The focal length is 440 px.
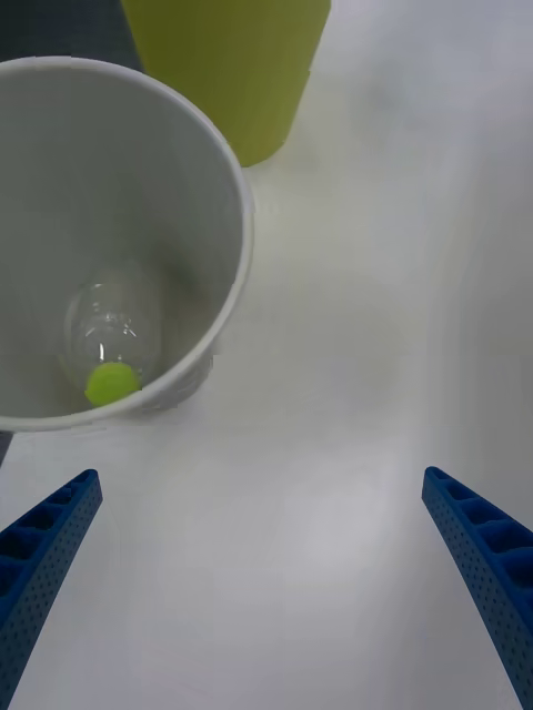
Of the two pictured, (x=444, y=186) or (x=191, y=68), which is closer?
(x=191, y=68)

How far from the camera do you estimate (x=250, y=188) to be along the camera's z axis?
1.619 feet

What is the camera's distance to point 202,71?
1.161 ft

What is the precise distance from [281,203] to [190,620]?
432mm

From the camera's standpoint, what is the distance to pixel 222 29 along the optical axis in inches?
12.29

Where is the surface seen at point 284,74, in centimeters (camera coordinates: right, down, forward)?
(1.7, -24.8, 38.0)

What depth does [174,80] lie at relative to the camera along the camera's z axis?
0.375 m

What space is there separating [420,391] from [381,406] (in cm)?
4.6

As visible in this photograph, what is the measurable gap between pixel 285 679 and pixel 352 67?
678 millimetres

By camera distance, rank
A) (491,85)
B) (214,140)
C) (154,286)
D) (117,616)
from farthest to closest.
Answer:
(491,85) → (154,286) → (117,616) → (214,140)

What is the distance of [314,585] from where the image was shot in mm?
403

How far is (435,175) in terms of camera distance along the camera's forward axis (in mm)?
517

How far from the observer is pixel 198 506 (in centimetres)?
41.1

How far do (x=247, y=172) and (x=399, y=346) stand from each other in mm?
261

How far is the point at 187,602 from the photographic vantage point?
39.1cm

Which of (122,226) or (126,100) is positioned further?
(122,226)

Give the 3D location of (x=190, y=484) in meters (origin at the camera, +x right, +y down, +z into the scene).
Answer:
(-0.071, 0.121, 0.415)

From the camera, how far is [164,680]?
0.376m

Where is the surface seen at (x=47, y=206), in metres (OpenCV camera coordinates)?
(-0.165, -0.114, 0.328)

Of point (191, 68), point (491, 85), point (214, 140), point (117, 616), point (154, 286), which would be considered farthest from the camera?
point (491, 85)

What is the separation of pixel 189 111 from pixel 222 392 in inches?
10.25

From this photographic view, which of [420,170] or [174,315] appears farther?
[420,170]

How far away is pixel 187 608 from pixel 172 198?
13.83 inches
